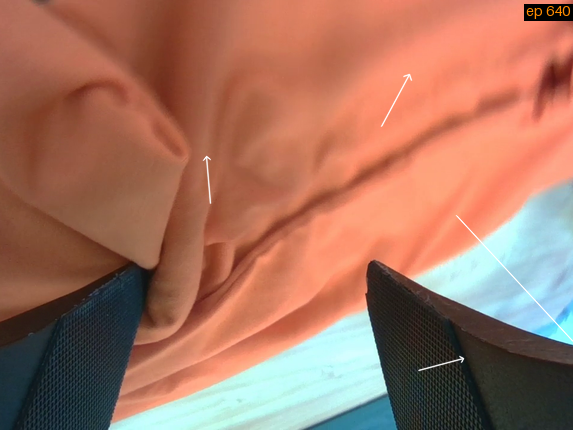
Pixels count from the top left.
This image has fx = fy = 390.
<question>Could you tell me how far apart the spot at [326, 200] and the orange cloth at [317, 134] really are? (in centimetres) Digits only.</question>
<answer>3.4</answer>
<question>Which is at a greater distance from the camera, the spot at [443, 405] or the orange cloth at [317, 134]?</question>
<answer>orange cloth at [317, 134]</answer>
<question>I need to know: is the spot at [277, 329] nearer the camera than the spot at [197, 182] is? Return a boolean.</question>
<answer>False</answer>
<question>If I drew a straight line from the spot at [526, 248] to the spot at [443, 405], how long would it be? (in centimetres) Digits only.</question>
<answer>36.5</answer>
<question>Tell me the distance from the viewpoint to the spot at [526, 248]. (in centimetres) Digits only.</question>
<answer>39.6</answer>
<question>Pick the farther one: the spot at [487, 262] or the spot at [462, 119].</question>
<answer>spot at [487, 262]</answer>
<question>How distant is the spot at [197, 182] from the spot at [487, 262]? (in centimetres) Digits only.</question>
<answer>31.0</answer>
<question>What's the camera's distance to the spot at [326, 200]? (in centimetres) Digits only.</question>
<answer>17.8</answer>
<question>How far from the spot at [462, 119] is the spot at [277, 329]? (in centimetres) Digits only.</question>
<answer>14.5</answer>
